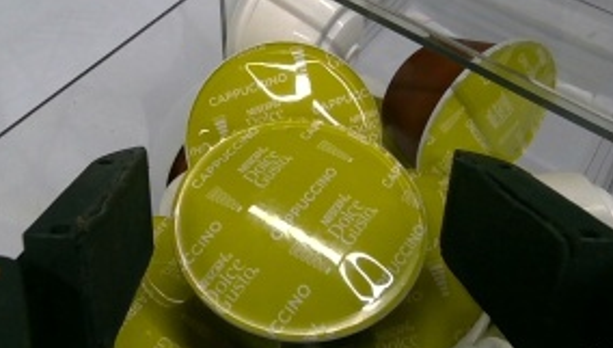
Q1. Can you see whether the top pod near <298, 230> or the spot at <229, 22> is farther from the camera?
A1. the spot at <229, 22>

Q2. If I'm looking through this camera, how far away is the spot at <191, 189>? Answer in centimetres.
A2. 10.1 centimetres

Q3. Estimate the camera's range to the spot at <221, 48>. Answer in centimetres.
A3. 15.3 centimetres

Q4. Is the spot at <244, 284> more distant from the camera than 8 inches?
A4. no

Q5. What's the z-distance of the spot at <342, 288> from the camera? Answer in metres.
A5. 0.090 metres

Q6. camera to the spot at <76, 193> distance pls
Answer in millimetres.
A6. 73 millimetres

